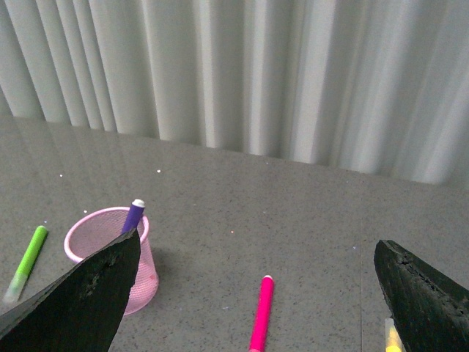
What's the move from fingertips to the pink pen located at (261, 322), per gripper axis? I need it in cm. No need to be exact. Tell me briefly.
Answer:
Roughly 2 cm right, 23 cm down and 13 cm forward.
Is the green marker located at (23, 270) leftward or rightward of the gripper? Tell me briefly.
Answer:
It's left for the green marker located at (23, 270).
Tell me which way, left or right, the TCP should go for the cup located at (100, 227). Tell me briefly.
Answer:
Should be left.
How much does the wrist need to advance for the fingertips to be even with the cup located at (100, 227)? I need it in cm. No need to be exact. Tell me briefly.
Answer:
About 20 cm, forward only.
gripper pushed 40 cm where it points... still short of the green marker located at (23, 270)? (Y/N)
Answer:
N
